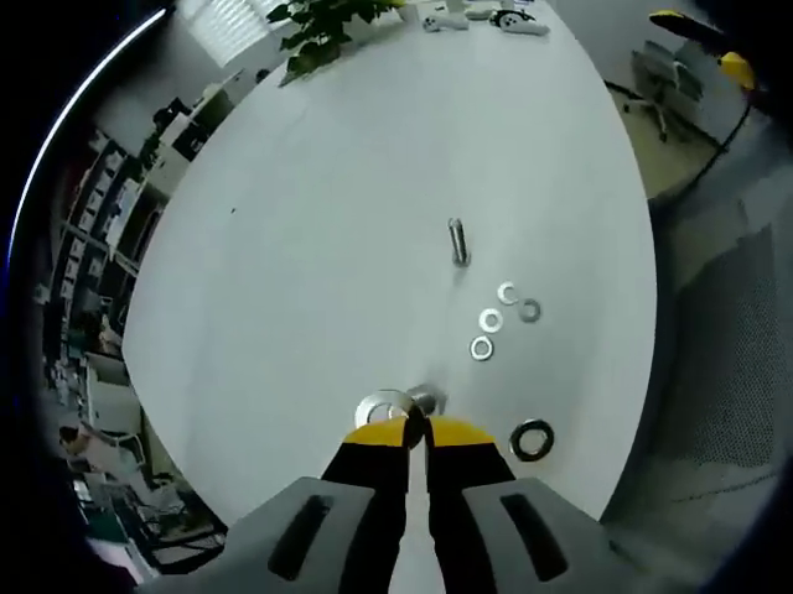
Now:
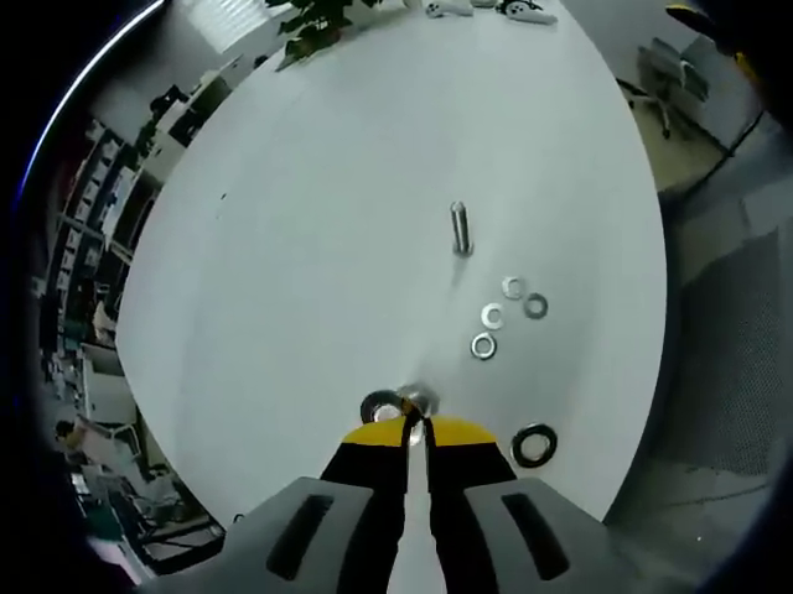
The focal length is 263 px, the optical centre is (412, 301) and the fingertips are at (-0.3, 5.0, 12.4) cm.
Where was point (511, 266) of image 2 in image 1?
[506, 274]
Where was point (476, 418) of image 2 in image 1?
[475, 419]
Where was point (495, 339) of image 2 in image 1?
[492, 342]
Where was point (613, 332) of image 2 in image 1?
[606, 333]
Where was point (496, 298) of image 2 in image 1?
[492, 304]
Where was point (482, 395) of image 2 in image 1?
[481, 394]
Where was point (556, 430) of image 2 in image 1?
[553, 426]
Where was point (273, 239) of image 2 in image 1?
[280, 250]
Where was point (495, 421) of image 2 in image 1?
[493, 419]
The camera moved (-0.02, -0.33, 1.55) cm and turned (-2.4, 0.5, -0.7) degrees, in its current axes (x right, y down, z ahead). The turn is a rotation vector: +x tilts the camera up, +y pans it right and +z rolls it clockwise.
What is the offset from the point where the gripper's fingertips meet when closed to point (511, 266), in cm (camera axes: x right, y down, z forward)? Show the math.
Match in image 1: (506, 274)
Lens distortion: small
With the camera's turn undone = (506, 274) rotated by (2.4, -0.5, 0.7) degrees = (504, 264)
Parallax in x = 504 - 511 = -7 px, too small to triangulate
Depth ≈ 19.8 cm
Right of the camera ≈ 7.9 cm
Down from the camera ≈ -2.8 cm
From the fingertips = (right, down, depth) - fingertips = (7.9, -2.8, 19.8) - (-0.3, 5.0, 12.4) = (8.2, -7.8, 7.4) cm
Between the fingers? no
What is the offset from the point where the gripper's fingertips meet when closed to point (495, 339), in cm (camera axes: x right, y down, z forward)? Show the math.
Match in image 1: (492, 342)
Lens distortion: small
With the camera's turn undone = (492, 342) rotated by (2.4, -0.5, 0.7) degrees = (489, 332)
Parallax in y = 332 - 339 = -7 px, too small to triangulate
Depth ≈ 18.9 cm
Right of the camera ≈ 6.2 cm
Down from the camera ≈ 2.9 cm
From the fingertips = (right, down, depth) - fingertips = (6.2, 2.9, 18.9) - (-0.3, 5.0, 12.4) = (6.5, -2.1, 6.5) cm
Between the fingers? no
